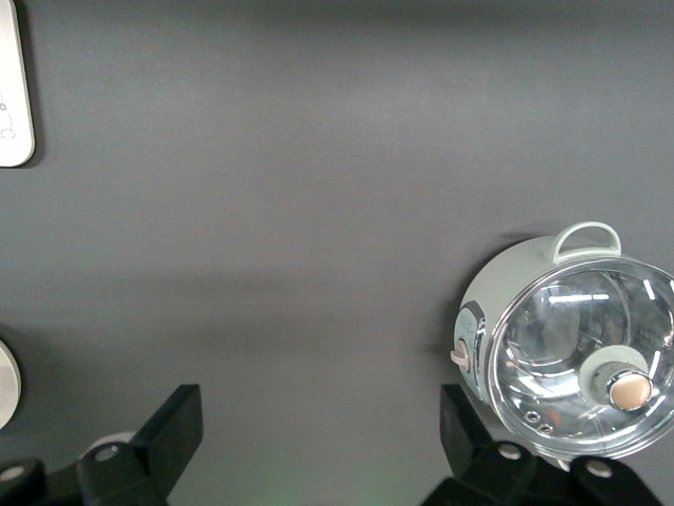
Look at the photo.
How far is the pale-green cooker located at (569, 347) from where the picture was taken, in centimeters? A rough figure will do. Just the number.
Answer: 55
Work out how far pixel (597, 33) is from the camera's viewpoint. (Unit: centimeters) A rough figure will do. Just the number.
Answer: 50
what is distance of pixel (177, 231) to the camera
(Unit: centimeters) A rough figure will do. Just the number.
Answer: 56
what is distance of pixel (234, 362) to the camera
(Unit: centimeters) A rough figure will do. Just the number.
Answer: 60
